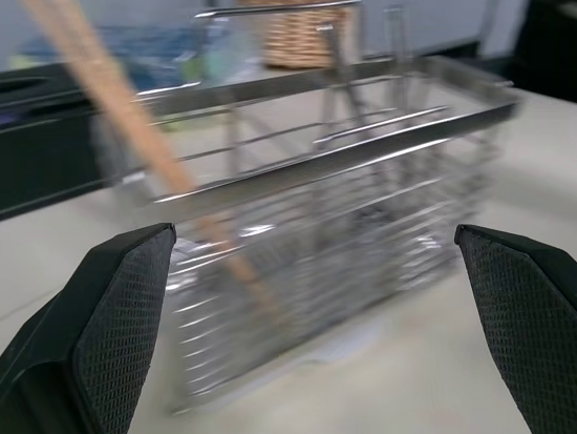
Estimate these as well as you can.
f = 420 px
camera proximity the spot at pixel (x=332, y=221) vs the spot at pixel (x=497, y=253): the spot at pixel (x=497, y=253)
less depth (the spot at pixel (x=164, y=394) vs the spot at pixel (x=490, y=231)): the spot at pixel (x=490, y=231)
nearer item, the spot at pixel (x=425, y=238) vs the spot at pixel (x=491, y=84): the spot at pixel (x=491, y=84)
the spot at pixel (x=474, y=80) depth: 233 mm
